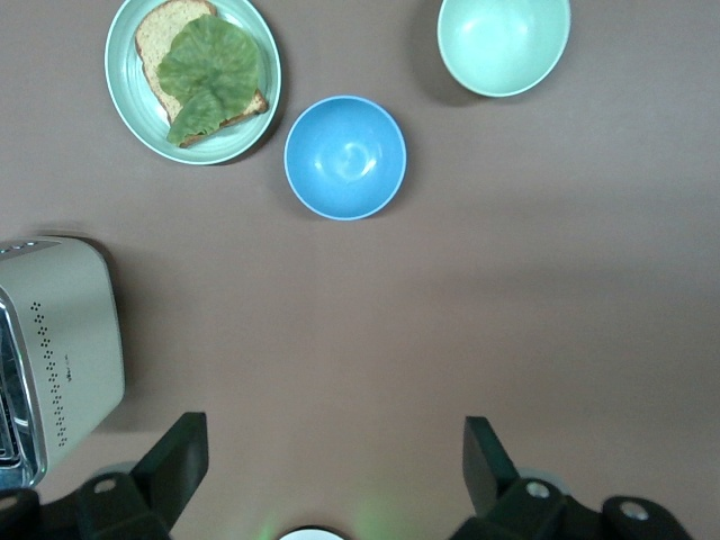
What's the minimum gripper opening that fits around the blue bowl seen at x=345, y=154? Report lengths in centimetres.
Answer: Close to 13.4 cm.
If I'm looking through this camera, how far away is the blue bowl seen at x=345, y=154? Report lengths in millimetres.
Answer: 522 mm, roughly.
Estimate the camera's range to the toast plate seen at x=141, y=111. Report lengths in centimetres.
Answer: Estimated at 51.1 cm.
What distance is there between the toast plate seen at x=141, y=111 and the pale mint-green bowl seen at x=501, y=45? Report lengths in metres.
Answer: About 0.424 m, straight-line.
